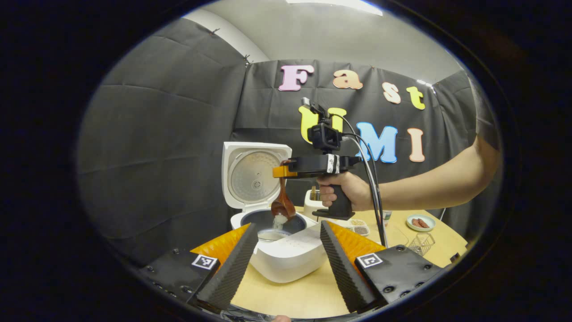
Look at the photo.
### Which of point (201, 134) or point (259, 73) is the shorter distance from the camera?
Point (201, 134) is closest.

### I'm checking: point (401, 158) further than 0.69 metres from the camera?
yes

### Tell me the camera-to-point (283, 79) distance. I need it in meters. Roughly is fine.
Maybe 1.04 metres.

